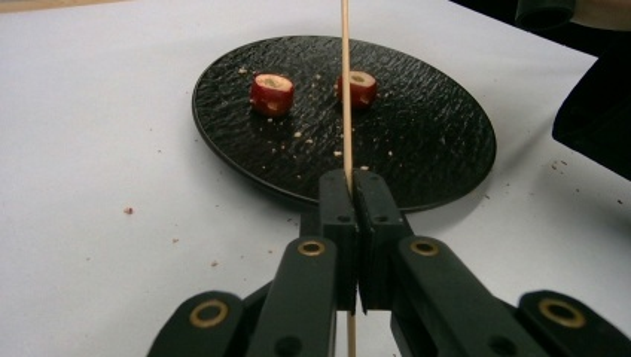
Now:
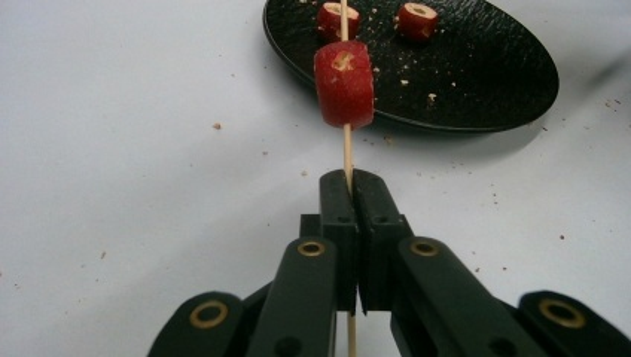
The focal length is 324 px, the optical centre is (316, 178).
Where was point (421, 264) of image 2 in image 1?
on the gripper
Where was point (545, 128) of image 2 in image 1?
[487, 196]
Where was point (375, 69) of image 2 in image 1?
[309, 140]
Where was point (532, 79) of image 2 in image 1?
[470, 146]
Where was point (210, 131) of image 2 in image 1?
[120, 216]
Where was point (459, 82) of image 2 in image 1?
[396, 151]
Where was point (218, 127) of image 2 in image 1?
[129, 211]
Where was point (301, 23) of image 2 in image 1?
[237, 94]
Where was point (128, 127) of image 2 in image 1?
[27, 216]
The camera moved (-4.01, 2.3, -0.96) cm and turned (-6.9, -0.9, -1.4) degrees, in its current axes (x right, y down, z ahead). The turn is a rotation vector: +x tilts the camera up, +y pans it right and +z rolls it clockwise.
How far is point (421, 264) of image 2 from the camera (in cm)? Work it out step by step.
Match in image 1: it moves with the camera, so can't triangulate
Depth by eye ≈ 6.4 cm
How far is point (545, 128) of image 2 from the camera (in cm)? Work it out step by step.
Match in image 1: (487, 196)
Lens distortion: small
Corrected for the turn = (487, 196) rotated by (6.9, 0.9, 1.4) degrees = (494, 161)
Shift in x = 494 − 545 = -51 px
Pixels from centre = 494 − 316 = 178 px
Depth = (focal length × move right − pixels from centre × move ahead) ÷ shift = (324 × (-4.01) − 178 × (-0.96)) ÷ (-51) = (-1299.24 − (-170.88)) ÷ (-51) = -1128.36 ÷ (-51) = 22.1 cm
